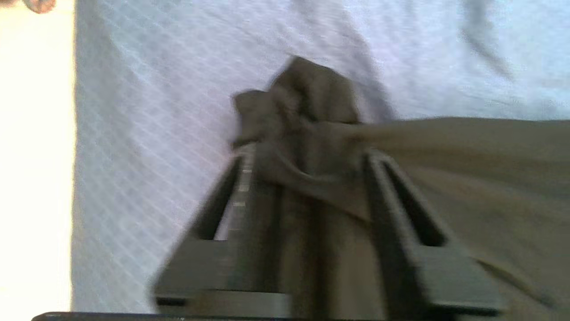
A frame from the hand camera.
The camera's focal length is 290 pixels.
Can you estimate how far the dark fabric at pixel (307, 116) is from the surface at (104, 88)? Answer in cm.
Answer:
12.8 centimetres
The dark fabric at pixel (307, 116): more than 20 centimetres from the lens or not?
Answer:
No
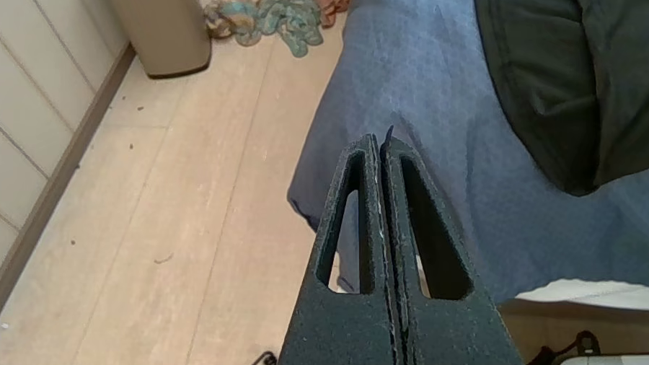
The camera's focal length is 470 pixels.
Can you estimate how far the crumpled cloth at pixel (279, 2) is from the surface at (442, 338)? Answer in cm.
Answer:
159.1 centimetres
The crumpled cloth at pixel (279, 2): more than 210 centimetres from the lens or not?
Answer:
No
